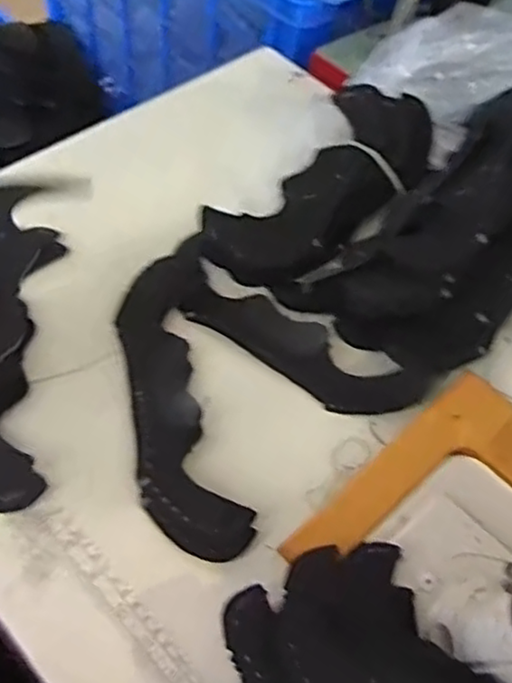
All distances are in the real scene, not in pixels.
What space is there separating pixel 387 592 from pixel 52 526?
8.39 inches

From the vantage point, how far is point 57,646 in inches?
14.94

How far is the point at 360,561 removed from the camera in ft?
1.263

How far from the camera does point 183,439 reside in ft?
1.451

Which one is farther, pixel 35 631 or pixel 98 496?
pixel 98 496

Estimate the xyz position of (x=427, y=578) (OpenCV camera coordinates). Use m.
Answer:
(0.105, 0.146, 0.405)

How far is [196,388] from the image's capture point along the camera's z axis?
0.492 metres

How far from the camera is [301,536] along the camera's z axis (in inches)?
16.93

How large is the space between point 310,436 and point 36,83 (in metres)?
0.992

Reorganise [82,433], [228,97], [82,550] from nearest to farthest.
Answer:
[82,550] → [82,433] → [228,97]

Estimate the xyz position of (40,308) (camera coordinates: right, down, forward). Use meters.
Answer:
(-0.169, -0.026, 0.521)

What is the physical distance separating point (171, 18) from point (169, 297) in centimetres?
69.0

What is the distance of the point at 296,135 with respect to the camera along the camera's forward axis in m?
0.602

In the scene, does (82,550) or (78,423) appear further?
(78,423)

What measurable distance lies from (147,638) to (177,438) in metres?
0.126

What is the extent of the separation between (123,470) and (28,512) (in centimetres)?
6.6

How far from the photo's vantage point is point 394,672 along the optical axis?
1.047ft

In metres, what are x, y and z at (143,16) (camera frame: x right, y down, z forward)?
(-0.184, -0.527, 1.119)

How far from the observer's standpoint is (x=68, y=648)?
37.9 centimetres

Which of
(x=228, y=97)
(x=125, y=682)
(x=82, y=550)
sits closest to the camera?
(x=125, y=682)

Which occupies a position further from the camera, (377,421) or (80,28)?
(80,28)

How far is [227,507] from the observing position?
1.363ft

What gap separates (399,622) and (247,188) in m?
0.377
